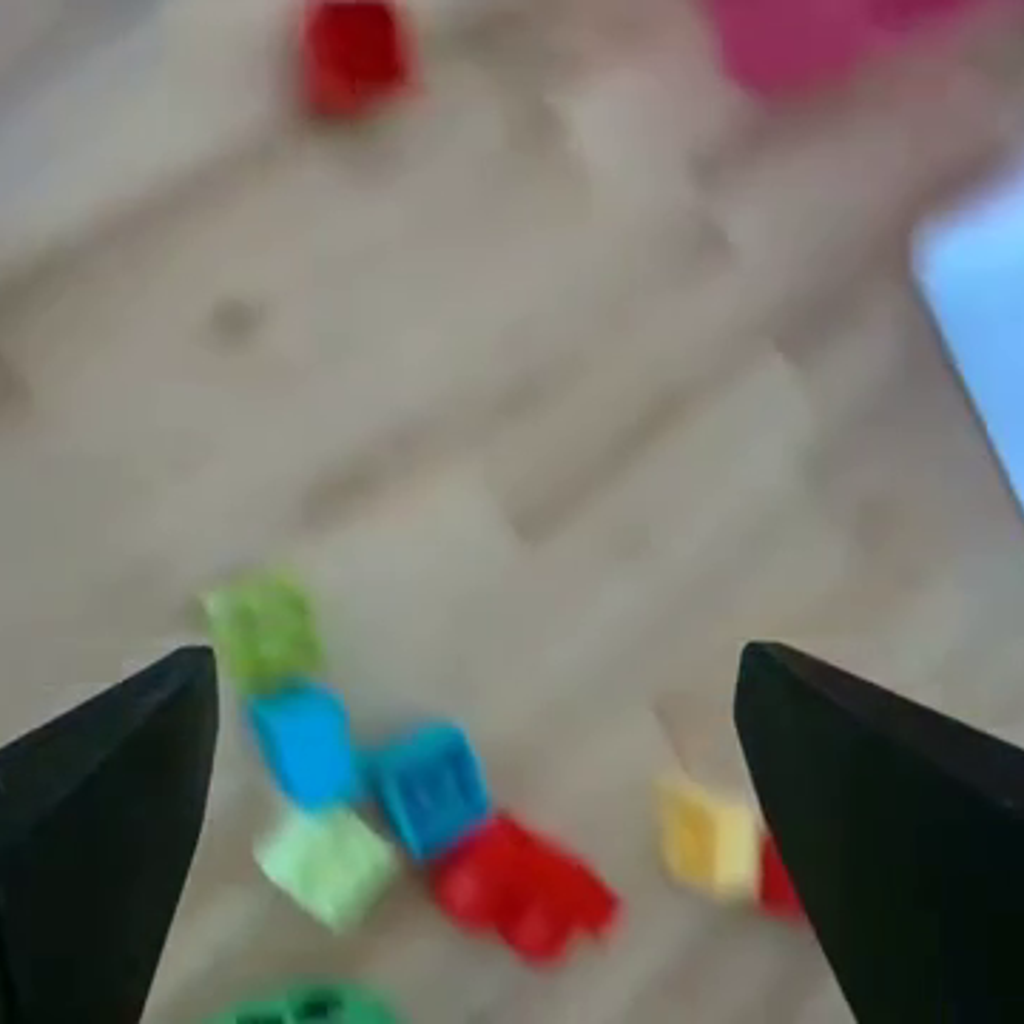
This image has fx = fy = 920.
How wide must the gripper open to fit around the green dotted foam die near x=328, y=863? 3.9 centimeters
How far back from the lens is the green dotted foam die near x=328, y=863? 29.9 centimeters
Taking depth into account, what's the distance between the small red plastic brick near x=379, y=81 and the green dotted foam die near x=328, y=863? 25.6 centimeters
